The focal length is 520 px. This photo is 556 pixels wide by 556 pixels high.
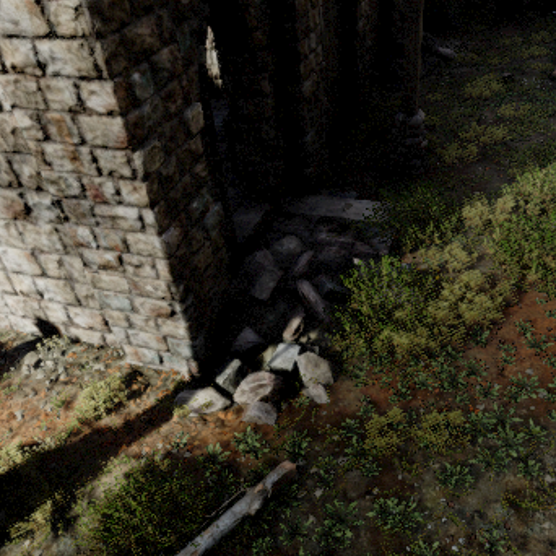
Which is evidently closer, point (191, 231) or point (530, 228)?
point (191, 231)

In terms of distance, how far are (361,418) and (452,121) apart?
32.8ft

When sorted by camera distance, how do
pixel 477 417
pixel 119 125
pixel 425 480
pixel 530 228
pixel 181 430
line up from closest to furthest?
1. pixel 119 125
2. pixel 425 480
3. pixel 477 417
4. pixel 181 430
5. pixel 530 228

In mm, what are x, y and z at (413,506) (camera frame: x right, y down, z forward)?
(1461, 2446, 5314)

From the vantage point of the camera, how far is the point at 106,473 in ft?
19.5

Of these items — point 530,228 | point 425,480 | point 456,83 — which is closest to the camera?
point 425,480

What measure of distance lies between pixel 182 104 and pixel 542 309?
221 inches

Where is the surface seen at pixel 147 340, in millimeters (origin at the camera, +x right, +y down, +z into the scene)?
(-1752, 883, 7301)

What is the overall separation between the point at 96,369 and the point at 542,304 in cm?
662

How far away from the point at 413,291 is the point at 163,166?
3856 mm

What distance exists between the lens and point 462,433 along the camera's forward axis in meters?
5.96

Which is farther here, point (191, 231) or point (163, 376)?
point (163, 376)

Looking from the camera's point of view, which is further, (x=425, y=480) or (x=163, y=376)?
(x=163, y=376)

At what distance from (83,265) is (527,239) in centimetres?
690

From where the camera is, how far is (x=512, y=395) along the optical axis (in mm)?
6182

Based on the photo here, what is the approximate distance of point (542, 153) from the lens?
36.0 ft

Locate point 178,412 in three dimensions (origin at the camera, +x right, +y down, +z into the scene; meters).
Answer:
(-1.26, 1.76, 6.82)

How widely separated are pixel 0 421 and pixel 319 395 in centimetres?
432

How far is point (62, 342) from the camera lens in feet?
27.6

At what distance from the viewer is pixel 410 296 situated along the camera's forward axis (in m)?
7.47

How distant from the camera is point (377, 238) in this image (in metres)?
9.25

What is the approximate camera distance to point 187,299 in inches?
262

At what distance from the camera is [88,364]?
792cm
